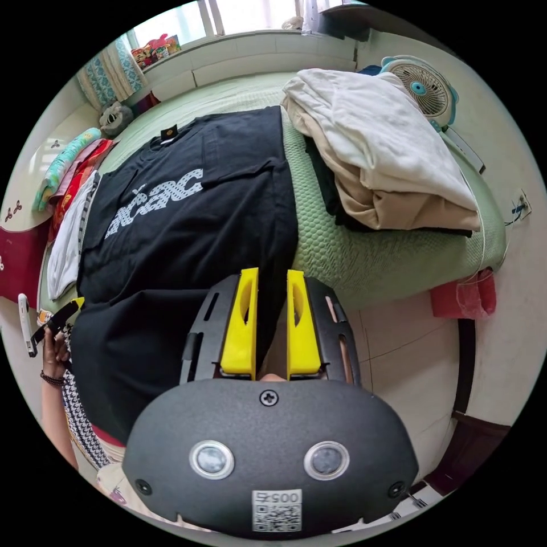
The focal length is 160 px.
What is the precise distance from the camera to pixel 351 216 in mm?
111

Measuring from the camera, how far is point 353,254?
0.155 meters

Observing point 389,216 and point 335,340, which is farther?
point 389,216

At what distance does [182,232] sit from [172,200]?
7.8cm

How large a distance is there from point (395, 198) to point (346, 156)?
0.049 metres

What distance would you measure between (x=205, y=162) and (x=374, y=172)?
0.248m

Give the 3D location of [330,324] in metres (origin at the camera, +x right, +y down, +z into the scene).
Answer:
(0.028, 0.025, 0.076)

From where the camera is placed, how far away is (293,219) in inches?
6.18

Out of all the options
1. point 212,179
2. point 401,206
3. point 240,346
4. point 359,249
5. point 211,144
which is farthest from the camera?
point 211,144

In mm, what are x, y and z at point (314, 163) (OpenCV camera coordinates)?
(41, -117, 139)

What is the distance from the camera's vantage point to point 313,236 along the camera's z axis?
15.7cm

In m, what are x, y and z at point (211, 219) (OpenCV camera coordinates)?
(-0.073, -0.065, 0.167)

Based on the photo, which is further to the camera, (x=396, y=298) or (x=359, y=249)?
(x=396, y=298)

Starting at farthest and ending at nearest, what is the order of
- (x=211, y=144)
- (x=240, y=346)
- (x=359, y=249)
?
(x=211, y=144)
(x=359, y=249)
(x=240, y=346)

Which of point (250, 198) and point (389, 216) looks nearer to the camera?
point (389, 216)

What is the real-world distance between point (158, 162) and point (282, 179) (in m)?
0.292

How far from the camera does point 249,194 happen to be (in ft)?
0.548

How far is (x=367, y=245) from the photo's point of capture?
153 millimetres

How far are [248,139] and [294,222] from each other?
187 millimetres

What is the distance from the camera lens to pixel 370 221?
0.102 metres

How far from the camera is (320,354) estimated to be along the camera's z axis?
6.4cm

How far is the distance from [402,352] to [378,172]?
0.722 m
